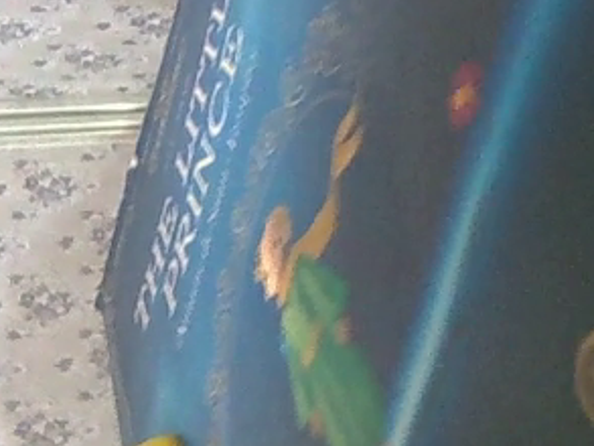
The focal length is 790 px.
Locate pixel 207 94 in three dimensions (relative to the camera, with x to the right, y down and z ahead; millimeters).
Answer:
(-20, -29, 178)

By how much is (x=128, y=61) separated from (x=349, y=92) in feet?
2.111

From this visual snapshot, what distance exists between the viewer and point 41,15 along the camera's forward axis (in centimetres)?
64.4

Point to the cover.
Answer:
(532,211)

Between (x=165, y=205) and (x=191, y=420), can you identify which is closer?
(x=191, y=420)

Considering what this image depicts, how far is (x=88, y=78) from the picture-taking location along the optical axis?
747 millimetres

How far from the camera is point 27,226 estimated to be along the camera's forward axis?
0.763 metres

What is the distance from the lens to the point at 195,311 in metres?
0.163

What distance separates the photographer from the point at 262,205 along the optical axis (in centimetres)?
13.9

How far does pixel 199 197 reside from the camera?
0.563ft

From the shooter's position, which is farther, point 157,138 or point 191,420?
point 157,138

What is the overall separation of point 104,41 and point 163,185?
20.80 inches

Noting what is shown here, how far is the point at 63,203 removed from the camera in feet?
2.529

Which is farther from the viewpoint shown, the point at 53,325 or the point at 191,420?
the point at 53,325

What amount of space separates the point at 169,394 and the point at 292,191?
0.064 meters

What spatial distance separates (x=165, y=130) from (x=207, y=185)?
0.148 ft

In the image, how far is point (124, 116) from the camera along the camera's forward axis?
0.788m

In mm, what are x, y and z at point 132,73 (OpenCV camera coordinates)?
(-153, -140, 744)
